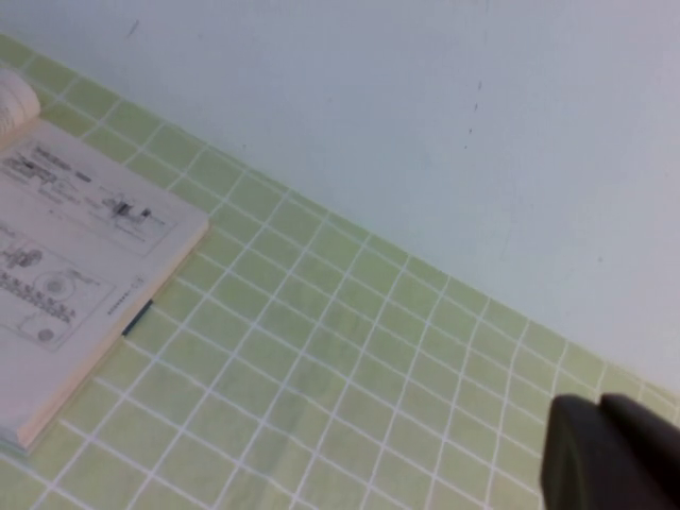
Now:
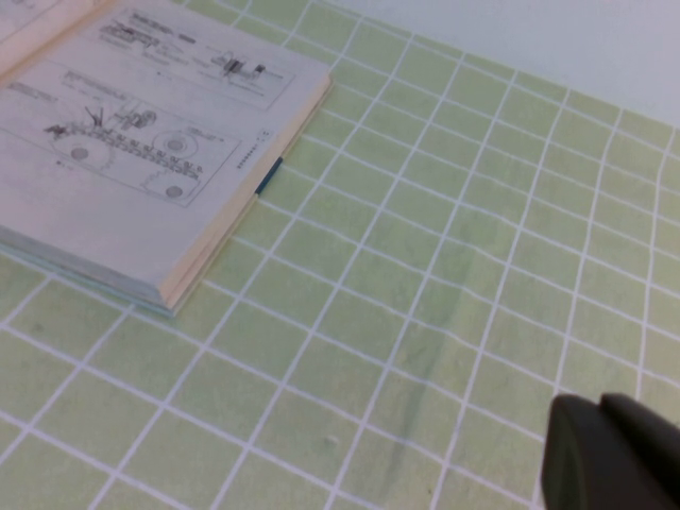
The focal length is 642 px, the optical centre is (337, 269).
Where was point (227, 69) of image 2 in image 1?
[116, 211]
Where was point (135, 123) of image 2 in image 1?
[20, 262]
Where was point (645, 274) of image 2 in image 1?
[443, 430]
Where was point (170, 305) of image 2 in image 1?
[26, 444]
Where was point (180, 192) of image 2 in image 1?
[51, 336]
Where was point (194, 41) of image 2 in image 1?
[90, 180]
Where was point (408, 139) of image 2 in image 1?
[269, 288]
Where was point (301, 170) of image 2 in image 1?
[168, 312]
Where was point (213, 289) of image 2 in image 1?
[67, 429]
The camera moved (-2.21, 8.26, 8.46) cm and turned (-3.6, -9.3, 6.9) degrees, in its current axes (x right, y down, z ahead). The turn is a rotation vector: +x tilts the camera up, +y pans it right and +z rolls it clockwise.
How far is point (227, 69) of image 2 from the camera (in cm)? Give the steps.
Same point in image 1: (116, 211)
Lens distortion: small
Corrected for the turn = (116, 211) rotated by (3.6, 9.3, -6.9) degrees = (219, 193)
Disparity in y = 193 − 69 = 124 px
Pixels from centre = 193 − 269 = -76 px
Depth = (focal length × move down − pixels from centre × move ahead) ÷ disparity = (642 × 8.26 − (-76) × 8.46) ÷ 124 = (5302.92 − (-642.96)) ÷ 124 = 5945.88 ÷ 124 = 48.0 cm
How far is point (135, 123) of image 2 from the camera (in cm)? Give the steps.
Same point in image 1: (20, 262)
Lens distortion: small
Corrected for the turn = (20, 262) rotated by (3.6, 9.3, -6.9) degrees = (140, 253)
Disparity in y = 253 − 123 = 130 px
Pixels from centre = 253 − 269 = -16 px
Depth = (focal length × move down − pixels from centre × move ahead) ÷ disparity = (642 × 8.26 − (-16) × 8.46) ÷ 130 = (5302.92 − (-135.36)) ÷ 130 = 5438.28 ÷ 130 = 41.8 cm
